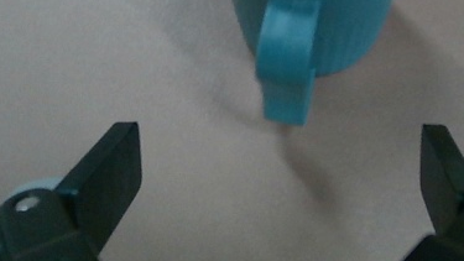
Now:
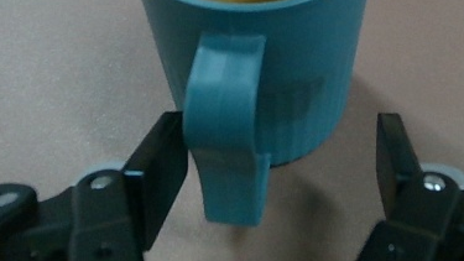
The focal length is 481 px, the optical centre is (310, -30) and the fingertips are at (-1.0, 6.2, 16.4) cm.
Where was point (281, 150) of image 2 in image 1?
[325, 68]
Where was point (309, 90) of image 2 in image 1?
[352, 28]
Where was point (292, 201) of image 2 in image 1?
[331, 107]
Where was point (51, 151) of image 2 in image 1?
[140, 48]
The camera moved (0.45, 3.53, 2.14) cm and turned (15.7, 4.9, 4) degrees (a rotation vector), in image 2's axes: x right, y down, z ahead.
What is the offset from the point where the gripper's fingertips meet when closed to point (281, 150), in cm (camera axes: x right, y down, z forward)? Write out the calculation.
Same point in image 1: (325, 68)
Lens distortion: small
Without the rotation = (325, 68) rotated by (-15.7, -4.9, -4) degrees = (295, 217)
Shift in y = 217 − 150 = 67 px
Pixels from centre = 217 − (-30) = 247 px
Depth = (focal length × move down − pixels from centre × move ahead) ÷ shift = (481 × 3.53 − 247 × 2.14) ÷ 67 = (1697.93 − 528.58) ÷ 67 = 1169.35 ÷ 67 = 17.5 cm
Right of the camera = (x − centre x) × depth ÷ focal length = (281 − 310) × 17.5 ÷ 481 = -1.1 cm
Down from the camera = (y − centre y) × depth ÷ focal length = (150 − (-30)) × 17.5 ÷ 481 = 6.5 cm
From the fingertips = (right, down, depth) − fingertips = (-1.1, 6.5, 17.5) − (-1.0, 6.2, 16.4) = (-0.1, 0.3, 1.1) cm
Between the fingers? maybe
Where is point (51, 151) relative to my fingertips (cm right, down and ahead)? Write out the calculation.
Same point in image 1: (140, 48)
Lens distortion: small
Without the rotation = (140, 48) rotated by (-15.7, -4.9, -4) degrees = (85, 215)
Shift in y = 215 − 151 = 64 px
Pixels from centre = 215 − (-30) = 245 px
Depth = (focal length × move down − pixels from centre × move ahead) ÷ shift = (481 × 3.53 − 245 × 2.14) ÷ 64 = (1697.93 − 524.3) ÷ 64 = 1173.63 ÷ 64 = 18.3 cm
Right of the camera = (x − centre x) × depth ÷ focal length = (51 − 310) × 18.3 ÷ 481 = -9.9 cm
Down from the camera = (y − centre y) × depth ÷ focal length = (151 − (-30)) × 18.3 ÷ 481 = 6.9 cm
From the fingertips = (right, down, depth) − fingertips = (-9.9, 6.9, 18.3) − (-1.0, 6.2, 16.4) = (-8.9, 0.7, 1.9) cm
Between the fingers? no
